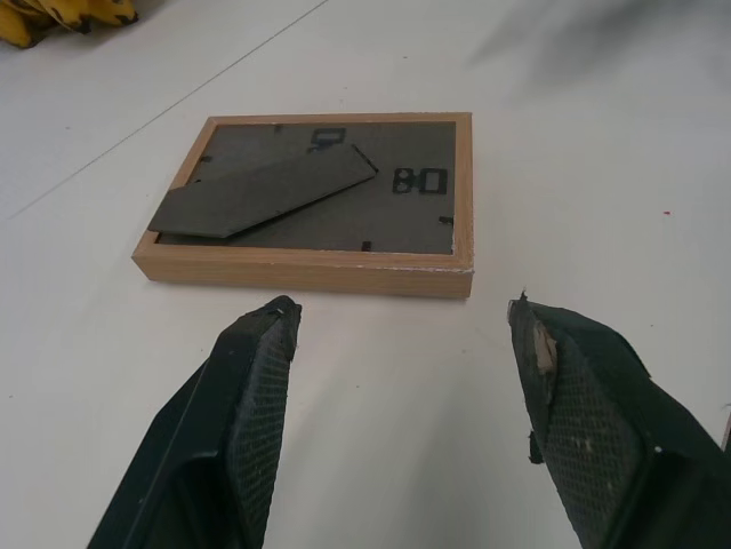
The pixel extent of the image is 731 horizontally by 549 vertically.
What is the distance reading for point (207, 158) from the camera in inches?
10.12

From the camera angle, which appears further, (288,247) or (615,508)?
(288,247)

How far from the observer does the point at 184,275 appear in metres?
0.220

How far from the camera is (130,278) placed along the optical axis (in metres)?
0.234

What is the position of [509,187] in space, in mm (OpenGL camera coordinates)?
(78, 49, -243)

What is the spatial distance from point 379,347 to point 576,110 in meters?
0.197

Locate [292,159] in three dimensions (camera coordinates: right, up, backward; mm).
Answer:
(-39, 63, -241)

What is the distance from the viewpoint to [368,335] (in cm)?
20.0

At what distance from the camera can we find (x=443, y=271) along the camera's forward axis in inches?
7.54

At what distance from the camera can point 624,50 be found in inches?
11.91

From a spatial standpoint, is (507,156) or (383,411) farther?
(507,156)

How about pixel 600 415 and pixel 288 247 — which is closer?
pixel 600 415

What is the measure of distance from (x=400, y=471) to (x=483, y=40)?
0.305 meters

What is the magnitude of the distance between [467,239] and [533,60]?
0.611ft

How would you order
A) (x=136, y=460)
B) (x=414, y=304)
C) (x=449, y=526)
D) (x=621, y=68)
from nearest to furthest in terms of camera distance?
(x=136, y=460) < (x=449, y=526) < (x=414, y=304) < (x=621, y=68)

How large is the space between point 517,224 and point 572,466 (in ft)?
0.560

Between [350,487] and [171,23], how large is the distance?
429mm

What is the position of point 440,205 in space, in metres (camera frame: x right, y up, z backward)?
(0.035, 0.034, -0.214)

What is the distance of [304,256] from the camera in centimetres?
20.5

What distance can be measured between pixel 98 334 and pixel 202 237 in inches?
2.70

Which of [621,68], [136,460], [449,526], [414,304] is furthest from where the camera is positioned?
[621,68]

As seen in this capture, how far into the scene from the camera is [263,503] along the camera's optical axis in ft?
0.243

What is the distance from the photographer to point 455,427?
17.2 cm
